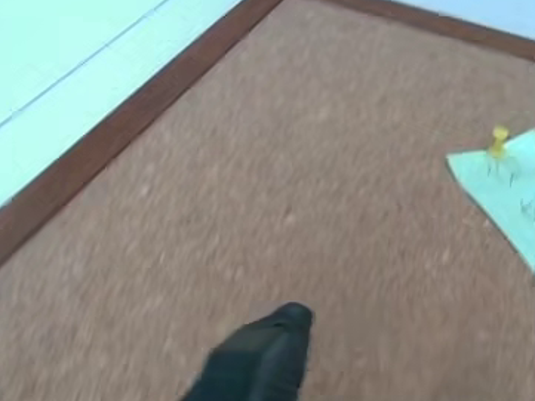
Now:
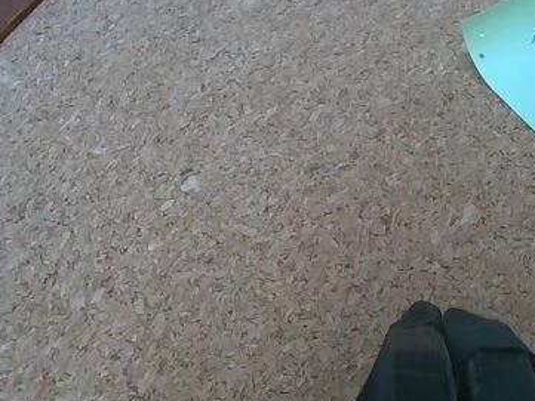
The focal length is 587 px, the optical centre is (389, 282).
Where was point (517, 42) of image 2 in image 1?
[479, 169]
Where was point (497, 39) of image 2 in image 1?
[467, 166]
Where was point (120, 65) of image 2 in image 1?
[242, 142]
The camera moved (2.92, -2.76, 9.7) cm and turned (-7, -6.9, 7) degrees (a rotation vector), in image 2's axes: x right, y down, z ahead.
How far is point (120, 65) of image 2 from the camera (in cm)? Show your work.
Same point in image 1: (242, 142)
Lens distortion: small
With the camera's turn undone = (242, 142) rotated by (7, 6.9, -7) degrees = (291, 83)
Parallax in x = 291 - 120 = 171 px
Pixels from centre = 291 - 389 = -98 px
Depth = (focal length * move right - pixels from centre * move ahead) / parallax = (587 * 2.92 - (-98) * 9.7) / 171 = (1714.04 - (-950.6)) / 171 = 2664.64 / 171 = 15.6 cm
